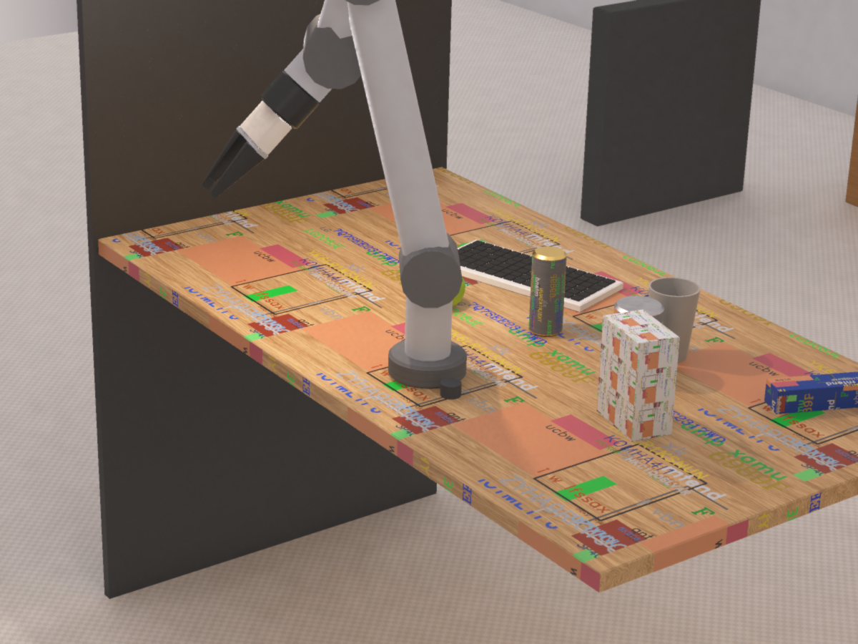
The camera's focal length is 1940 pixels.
Between the box seen at (638, 374) and the keyboard seen at (518, 275), the lens is nearest to the box.
The image puts the cap seen at (450, 388) at a depth of 2.80 m.
The distance between the camera and the can seen at (547, 291) comes out to 2.98 m.
The point at (731, 293) is at a depth of 5.10 m.
